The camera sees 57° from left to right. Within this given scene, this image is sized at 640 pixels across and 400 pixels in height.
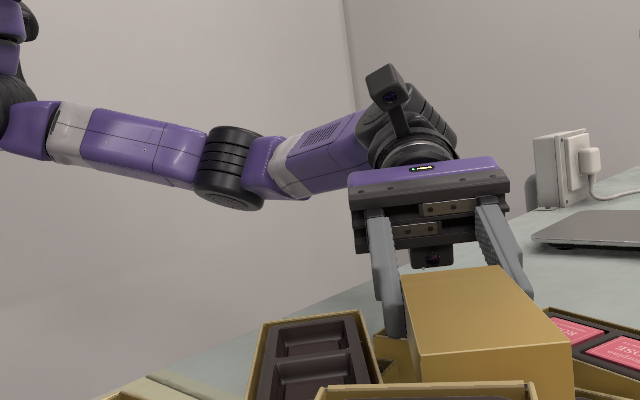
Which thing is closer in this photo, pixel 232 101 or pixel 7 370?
pixel 7 370

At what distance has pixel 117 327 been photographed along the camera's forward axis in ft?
6.077

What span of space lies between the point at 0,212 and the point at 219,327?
0.834 meters

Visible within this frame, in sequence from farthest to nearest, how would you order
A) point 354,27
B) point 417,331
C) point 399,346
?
point 354,27 → point 399,346 → point 417,331

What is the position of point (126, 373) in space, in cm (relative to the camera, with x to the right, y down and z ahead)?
(-61.1, 54.8, 187.2)

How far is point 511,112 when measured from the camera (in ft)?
7.014

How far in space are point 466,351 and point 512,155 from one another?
205.4 cm

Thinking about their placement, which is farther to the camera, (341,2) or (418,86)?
(341,2)

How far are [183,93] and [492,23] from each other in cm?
112.2

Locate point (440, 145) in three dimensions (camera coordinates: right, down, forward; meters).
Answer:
(0.096, -0.043, 0.473)

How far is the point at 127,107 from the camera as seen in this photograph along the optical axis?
6.170 feet

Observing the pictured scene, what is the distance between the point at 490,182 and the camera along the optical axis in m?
0.405

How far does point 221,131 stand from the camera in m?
0.806

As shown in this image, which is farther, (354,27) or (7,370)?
(354,27)

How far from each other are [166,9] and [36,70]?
0.495 metres

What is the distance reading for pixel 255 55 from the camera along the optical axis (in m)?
2.247

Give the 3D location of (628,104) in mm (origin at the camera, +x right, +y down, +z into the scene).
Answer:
(969, -300, 1862)

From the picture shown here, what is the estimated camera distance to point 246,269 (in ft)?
7.251

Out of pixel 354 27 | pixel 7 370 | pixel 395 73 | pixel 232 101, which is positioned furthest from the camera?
pixel 354 27

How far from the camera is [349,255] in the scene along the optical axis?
2612mm

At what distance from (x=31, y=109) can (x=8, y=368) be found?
109.8 centimetres

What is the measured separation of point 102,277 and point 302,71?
1138 millimetres

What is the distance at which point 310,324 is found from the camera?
33.5 centimetres
